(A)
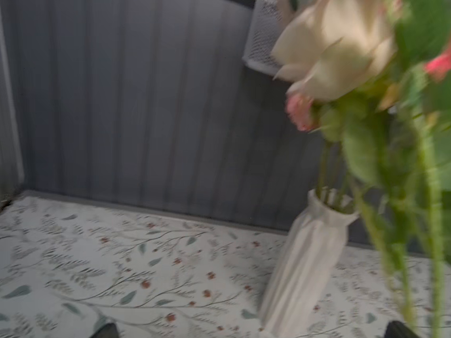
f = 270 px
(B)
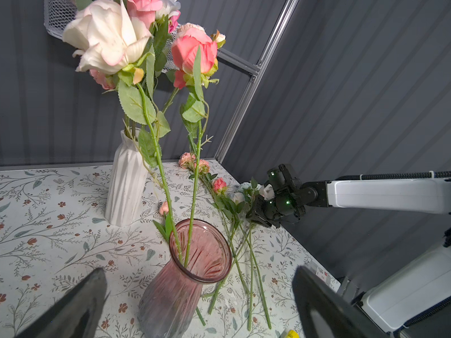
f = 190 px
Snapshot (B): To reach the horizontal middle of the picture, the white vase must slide right.
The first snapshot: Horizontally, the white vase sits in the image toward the right.
